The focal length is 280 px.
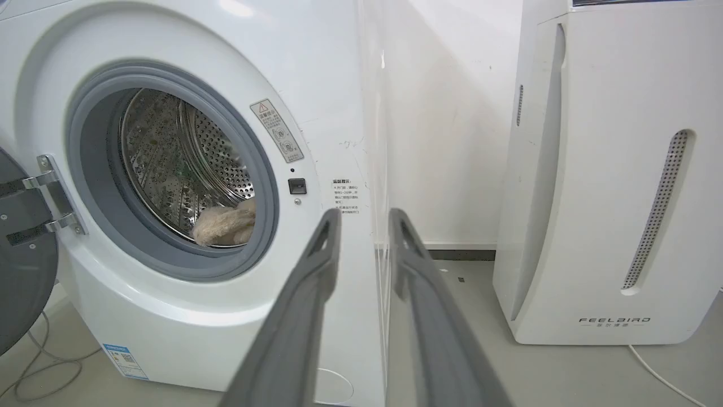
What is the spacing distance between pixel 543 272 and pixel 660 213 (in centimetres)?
21.6

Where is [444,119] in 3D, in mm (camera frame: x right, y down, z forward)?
(239, -233, 795)

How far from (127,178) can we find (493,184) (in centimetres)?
90.0

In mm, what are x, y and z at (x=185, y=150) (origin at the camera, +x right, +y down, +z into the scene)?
(-385, -112, 604)

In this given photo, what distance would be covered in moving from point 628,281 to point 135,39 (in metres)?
0.894

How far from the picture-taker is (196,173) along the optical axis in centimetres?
64.9

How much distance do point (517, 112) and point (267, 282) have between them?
1.938ft

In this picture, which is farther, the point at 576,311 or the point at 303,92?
the point at 576,311

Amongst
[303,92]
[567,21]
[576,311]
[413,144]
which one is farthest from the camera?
[413,144]

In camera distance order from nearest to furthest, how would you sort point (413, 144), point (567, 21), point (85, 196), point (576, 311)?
point (567, 21) → point (85, 196) → point (576, 311) → point (413, 144)

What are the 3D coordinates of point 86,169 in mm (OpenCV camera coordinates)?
(-432, -50, 420)

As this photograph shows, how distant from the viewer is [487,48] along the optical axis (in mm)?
708

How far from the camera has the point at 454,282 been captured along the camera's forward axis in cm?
86.9

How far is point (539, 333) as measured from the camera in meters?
0.623

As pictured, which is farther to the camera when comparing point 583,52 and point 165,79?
point 583,52

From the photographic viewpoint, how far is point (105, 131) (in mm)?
436

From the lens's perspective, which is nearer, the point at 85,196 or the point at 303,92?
the point at 303,92

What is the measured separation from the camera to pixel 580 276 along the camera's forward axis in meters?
0.530

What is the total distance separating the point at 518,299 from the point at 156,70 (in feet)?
2.565

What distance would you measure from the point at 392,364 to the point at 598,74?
0.674 meters

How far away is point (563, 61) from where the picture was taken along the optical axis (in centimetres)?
41.4

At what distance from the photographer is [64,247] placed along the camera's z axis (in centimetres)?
46.4

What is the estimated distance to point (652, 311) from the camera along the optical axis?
548 millimetres
